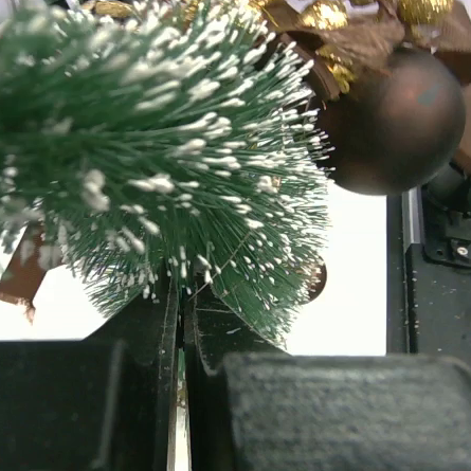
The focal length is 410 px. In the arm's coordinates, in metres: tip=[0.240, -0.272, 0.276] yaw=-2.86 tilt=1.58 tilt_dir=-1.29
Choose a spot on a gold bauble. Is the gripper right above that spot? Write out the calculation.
Gold bauble: pixel (424, 2)
Spot straight below the gripper: (194, 438)
Offset right in the image ~ 0.074 m
Offset up in the image ~ 0.043 m
Image right, in the arm's axes = (cos(yaw), sin(yaw)) = (cos(-2.86), sin(-2.86)) = (-0.961, -0.278)
Image up, in the arm's axes = (-sin(yaw), cos(yaw)) = (0.278, -0.961)
Move = offset right * image right + offset up * image up = 0.074 * (-0.961, -0.278) + 0.043 * (0.278, -0.961) = (-0.059, -0.062) m
New position = tip + move = (0.240, -0.272) + (-0.059, -0.062) = (0.181, -0.334) m
Length of the move = sqrt((-0.059)**2 + (-0.062)**2) = 0.086 m
Lined up (within 0.02 m)? 0.086 >= 0.02, so no
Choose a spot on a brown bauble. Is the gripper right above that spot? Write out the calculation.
Brown bauble: pixel (395, 131)
Spot straight below the gripper: (194, 438)
Offset right in the image ~ 0.063 m
Offset up in the image ~ 0.013 m
Image right, in the arm's axes = (cos(yaw), sin(yaw)) = (cos(-2.86), sin(-2.86)) = (-0.961, -0.278)
Image up, in the arm's axes = (-sin(yaw), cos(yaw)) = (0.278, -0.961)
Move = offset right * image right + offset up * image up = 0.063 * (-0.961, -0.278) + 0.013 * (0.278, -0.961) = (-0.057, -0.030) m
New position = tip + move = (0.240, -0.272) + (-0.057, -0.030) = (0.183, -0.302) m
Length of the move = sqrt((-0.057)**2 + (-0.030)**2) = 0.064 m
Lined up (within 0.02 m)? 0.064 >= 0.02, so no
